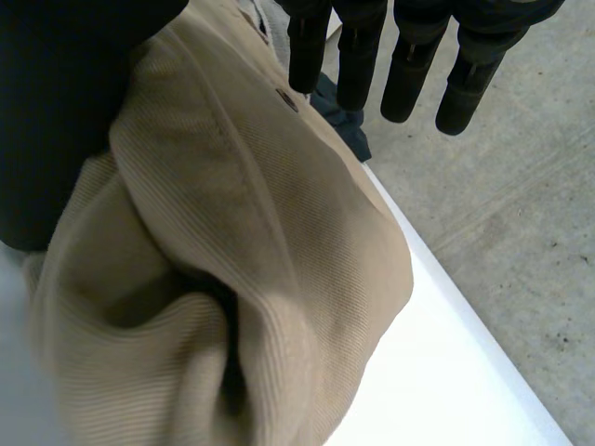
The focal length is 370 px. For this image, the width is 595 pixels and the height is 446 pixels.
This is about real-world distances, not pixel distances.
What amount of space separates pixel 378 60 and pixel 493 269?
19.65 inches

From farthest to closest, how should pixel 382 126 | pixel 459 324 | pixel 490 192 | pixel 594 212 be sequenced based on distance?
pixel 382 126 → pixel 490 192 → pixel 594 212 → pixel 459 324

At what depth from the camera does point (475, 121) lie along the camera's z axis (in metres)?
0.647

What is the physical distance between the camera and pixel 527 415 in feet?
1.245

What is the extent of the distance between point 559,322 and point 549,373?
0.071 metres

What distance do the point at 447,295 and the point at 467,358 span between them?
0.469 feet

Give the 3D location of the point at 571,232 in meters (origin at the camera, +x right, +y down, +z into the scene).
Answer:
(0.404, 0.018, 0.529)

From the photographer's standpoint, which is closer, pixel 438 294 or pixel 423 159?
pixel 438 294

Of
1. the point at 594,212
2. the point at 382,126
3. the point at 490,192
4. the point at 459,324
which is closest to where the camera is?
the point at 459,324

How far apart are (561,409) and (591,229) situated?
25.3 cm

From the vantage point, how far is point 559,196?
1.798ft

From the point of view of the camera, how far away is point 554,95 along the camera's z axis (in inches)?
22.91

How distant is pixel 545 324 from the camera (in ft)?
1.717

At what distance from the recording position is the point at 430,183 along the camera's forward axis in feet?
2.198

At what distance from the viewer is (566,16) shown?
59.7 cm

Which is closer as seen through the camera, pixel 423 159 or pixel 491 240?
pixel 491 240

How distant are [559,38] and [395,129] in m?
0.295

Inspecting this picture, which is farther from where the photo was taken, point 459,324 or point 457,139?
point 457,139

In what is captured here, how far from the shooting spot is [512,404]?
358 millimetres

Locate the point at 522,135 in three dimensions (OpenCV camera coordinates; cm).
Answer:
(37.6, -14.0, 59.7)

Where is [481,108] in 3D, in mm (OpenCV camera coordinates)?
(332, -199, 647)

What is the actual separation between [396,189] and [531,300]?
0.291 m

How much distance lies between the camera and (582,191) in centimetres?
53.2
